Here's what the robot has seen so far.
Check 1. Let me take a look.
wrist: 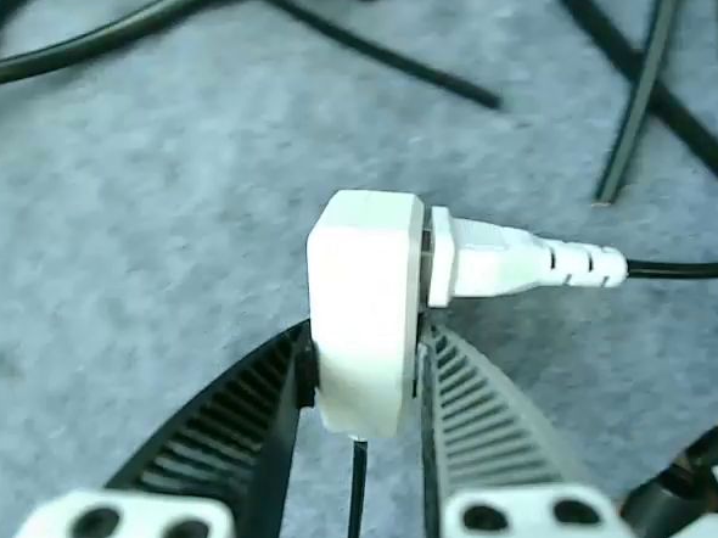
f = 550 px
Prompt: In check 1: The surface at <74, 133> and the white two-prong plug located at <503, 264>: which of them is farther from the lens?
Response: The surface at <74, 133>.

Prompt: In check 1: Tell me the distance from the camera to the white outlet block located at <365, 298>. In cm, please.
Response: Approximately 11.5 cm.

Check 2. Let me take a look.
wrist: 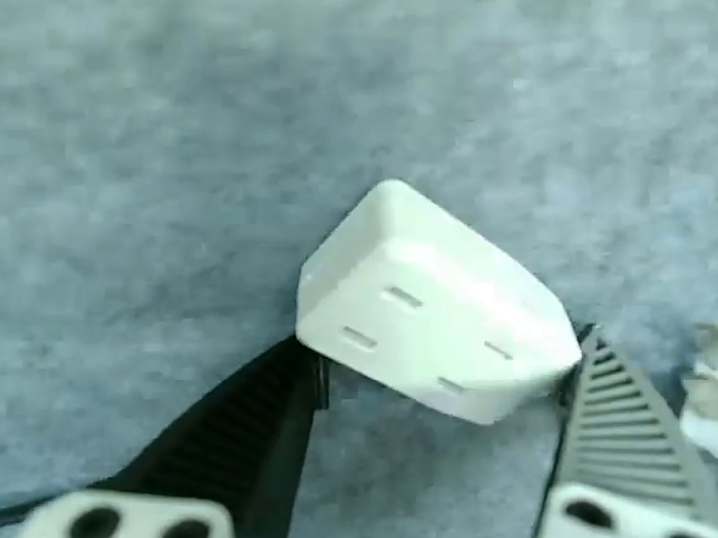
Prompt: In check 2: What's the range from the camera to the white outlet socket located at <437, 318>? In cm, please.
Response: Approximately 10.4 cm.

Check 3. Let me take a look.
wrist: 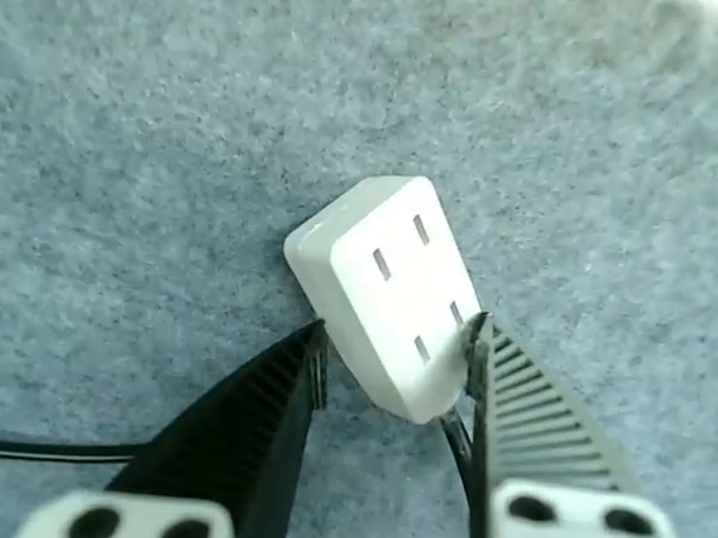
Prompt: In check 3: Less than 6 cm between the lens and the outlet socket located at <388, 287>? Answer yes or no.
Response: No.

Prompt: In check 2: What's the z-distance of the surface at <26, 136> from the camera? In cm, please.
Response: Approximately 9.9 cm.

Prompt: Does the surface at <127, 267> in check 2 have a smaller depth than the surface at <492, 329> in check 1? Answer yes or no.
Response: Yes.

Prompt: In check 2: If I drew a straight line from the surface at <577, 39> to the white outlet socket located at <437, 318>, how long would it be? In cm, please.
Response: Approximately 5.4 cm.

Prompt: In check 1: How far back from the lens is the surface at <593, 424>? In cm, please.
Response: Approximately 16.0 cm.

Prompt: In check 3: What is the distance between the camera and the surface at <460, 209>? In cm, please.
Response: Approximately 13.8 cm.

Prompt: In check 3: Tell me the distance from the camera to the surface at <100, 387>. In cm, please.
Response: Approximately 15.6 cm.

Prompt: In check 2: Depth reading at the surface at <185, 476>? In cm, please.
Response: Approximately 8.5 cm.

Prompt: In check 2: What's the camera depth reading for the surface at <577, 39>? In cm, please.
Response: Approximately 9.3 cm.

